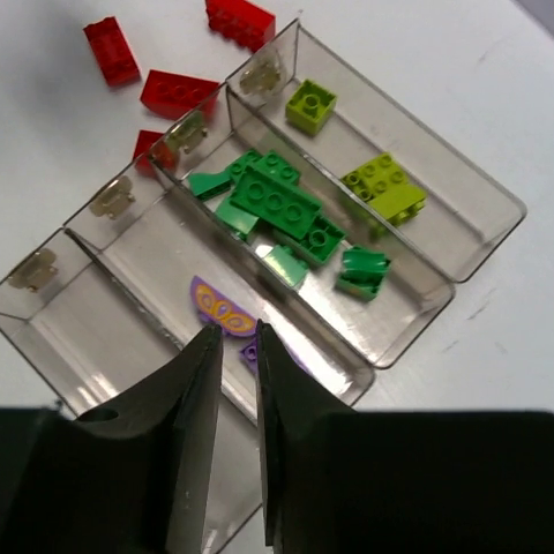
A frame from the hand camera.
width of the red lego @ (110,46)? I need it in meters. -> 0.030 meters
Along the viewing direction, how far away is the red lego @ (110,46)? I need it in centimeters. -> 40.4 centimeters
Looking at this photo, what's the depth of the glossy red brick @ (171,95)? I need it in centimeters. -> 39.1 centimeters
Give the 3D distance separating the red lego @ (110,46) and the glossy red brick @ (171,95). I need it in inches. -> 3.1 inches
